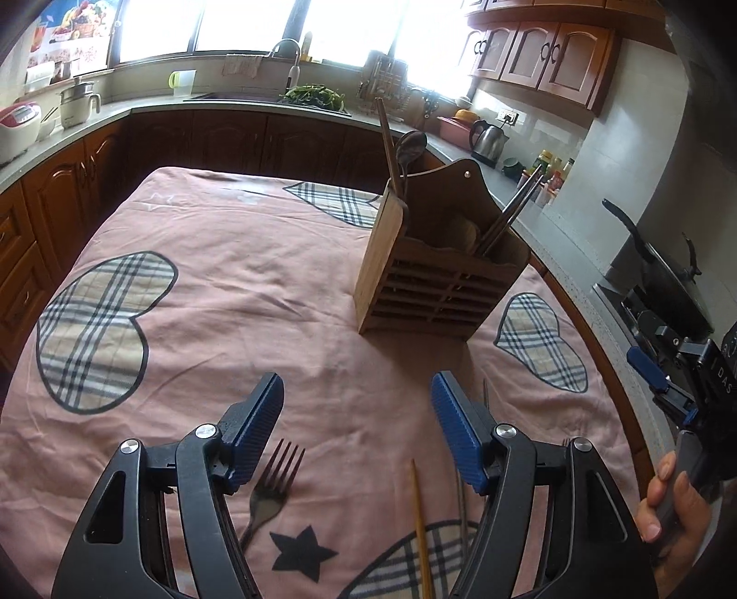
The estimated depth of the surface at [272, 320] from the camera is 26 cm.
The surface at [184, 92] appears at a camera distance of 101 cm.
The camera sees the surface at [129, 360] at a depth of 18 cm.
